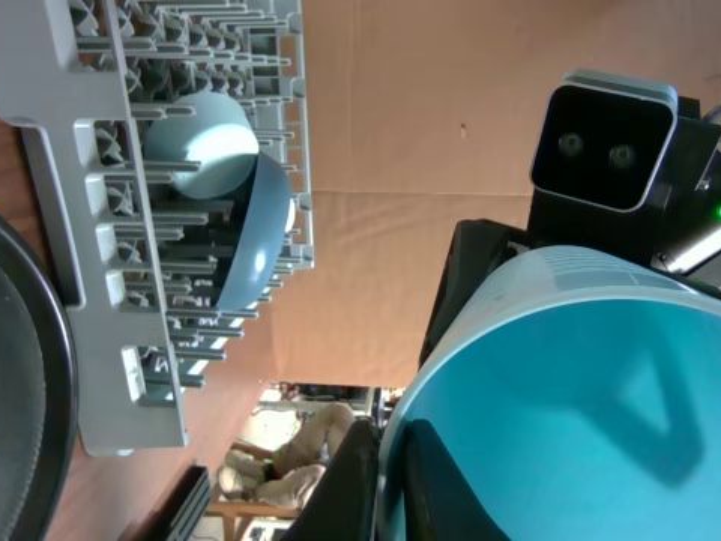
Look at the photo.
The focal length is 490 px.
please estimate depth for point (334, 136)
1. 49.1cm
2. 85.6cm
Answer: 2
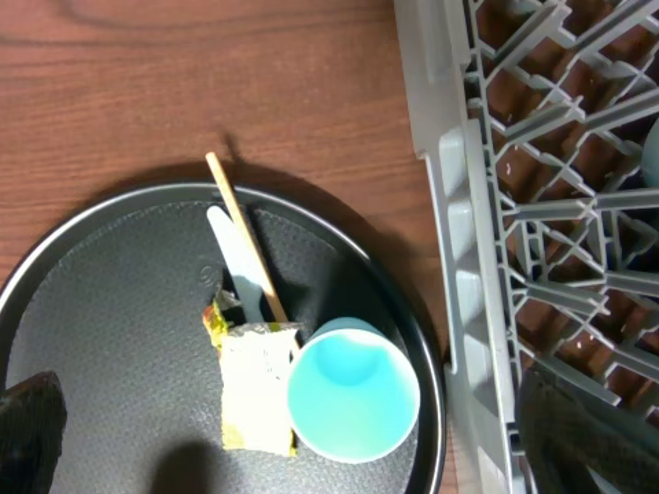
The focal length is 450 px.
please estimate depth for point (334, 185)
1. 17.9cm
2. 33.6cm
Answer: 2
